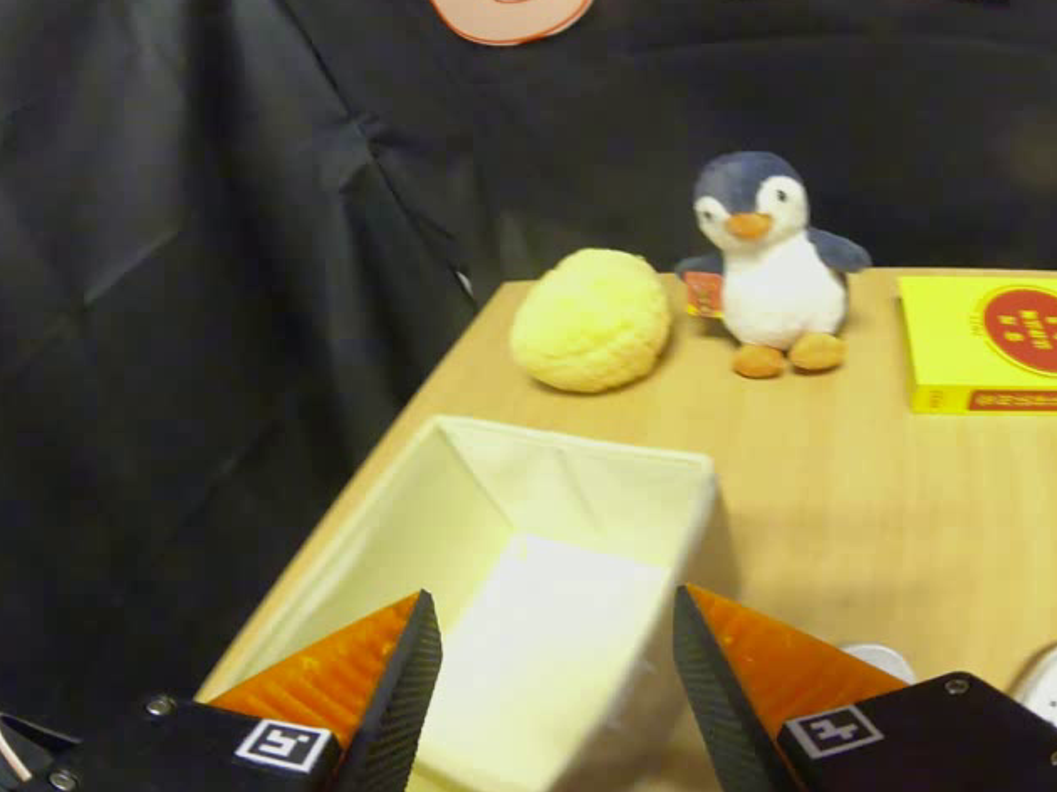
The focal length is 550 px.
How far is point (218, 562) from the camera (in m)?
0.710
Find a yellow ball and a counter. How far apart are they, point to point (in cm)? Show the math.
Yellow ball: at (589, 319), depth ≈ 49.9 cm
Counter: at (930, 522), depth ≈ 30.8 cm
Gap across the image ≈ 29.3 cm
Depth gap = 49.9 - 30.8 = 19.1 cm
Straight-line distance = sqrt(gap across the image^2 + depth gap^2) = sqrt(29.3^2 + 19.1^2) = 35.0 cm
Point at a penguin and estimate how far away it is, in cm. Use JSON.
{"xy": [772, 267], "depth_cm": 44.9}
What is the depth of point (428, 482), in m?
0.357
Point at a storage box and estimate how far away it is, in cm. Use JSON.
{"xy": [529, 588], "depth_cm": 38.8}
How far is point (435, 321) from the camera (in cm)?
102.7
